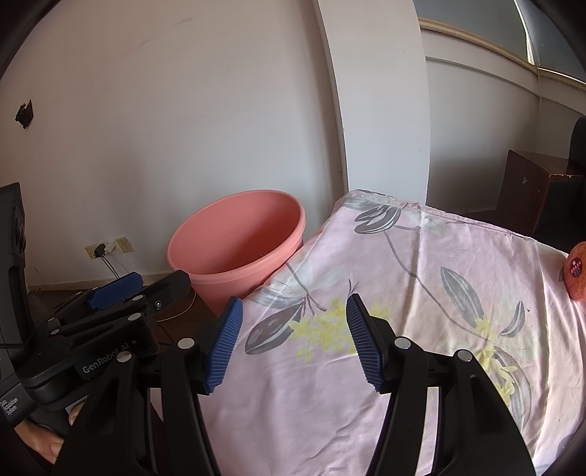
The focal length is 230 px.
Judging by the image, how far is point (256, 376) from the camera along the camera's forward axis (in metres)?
0.180

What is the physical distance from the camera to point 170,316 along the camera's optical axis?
33.75 inches

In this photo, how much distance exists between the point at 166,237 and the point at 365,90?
0.921 metres

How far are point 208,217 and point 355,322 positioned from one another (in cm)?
37.2

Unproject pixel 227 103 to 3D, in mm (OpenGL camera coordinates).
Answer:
(-205, 422, -575)

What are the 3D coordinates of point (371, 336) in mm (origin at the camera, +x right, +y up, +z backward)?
(31, -38, -81)

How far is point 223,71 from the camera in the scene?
1.669 feet

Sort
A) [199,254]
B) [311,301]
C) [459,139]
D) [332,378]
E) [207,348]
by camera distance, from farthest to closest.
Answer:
[459,139] > [199,254] > [311,301] > [332,378] > [207,348]

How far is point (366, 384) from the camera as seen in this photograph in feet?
0.522

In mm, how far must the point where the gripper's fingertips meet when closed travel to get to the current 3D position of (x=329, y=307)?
116

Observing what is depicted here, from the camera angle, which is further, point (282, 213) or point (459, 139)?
point (459, 139)

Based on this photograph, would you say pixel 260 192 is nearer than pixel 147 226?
Yes

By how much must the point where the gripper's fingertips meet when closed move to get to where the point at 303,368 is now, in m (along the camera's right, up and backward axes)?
(0.008, -0.079, -0.053)

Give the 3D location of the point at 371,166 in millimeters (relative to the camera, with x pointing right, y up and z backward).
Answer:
(222, 216, -596)

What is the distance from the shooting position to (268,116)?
61.0 cm

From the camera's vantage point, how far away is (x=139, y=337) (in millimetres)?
77

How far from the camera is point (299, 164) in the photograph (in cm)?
70.8

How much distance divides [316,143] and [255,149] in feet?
0.637

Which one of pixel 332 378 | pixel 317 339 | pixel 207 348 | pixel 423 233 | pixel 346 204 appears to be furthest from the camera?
pixel 346 204

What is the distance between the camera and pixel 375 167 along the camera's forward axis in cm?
59.9

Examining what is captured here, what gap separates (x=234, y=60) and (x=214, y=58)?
66mm

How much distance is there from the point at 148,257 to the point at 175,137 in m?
0.621

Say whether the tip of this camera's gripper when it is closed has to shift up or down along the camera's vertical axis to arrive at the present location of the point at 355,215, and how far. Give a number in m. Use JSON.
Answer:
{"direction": "up", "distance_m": 0.079}

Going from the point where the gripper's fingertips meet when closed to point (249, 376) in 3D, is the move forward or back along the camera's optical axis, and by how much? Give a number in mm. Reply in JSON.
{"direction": "forward", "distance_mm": 52}

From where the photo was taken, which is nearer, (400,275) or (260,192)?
(400,275)

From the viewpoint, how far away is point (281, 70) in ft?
1.703

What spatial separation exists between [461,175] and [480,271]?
88.6 centimetres
